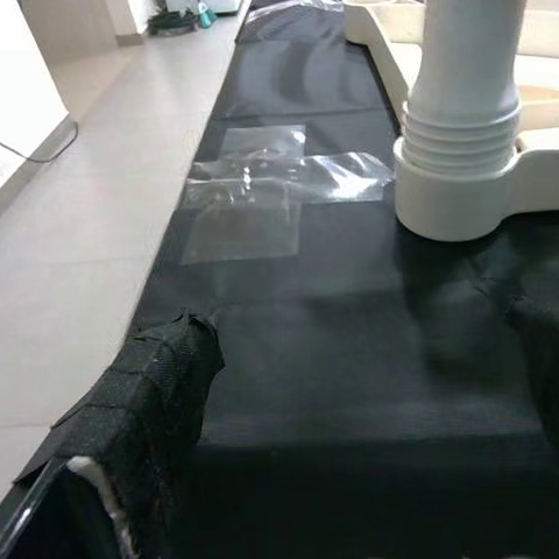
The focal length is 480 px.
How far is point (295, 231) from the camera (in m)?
0.24
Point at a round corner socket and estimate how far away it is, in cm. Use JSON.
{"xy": [440, 206], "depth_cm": 20.9}
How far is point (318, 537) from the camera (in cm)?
14.4
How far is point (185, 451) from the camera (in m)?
0.08
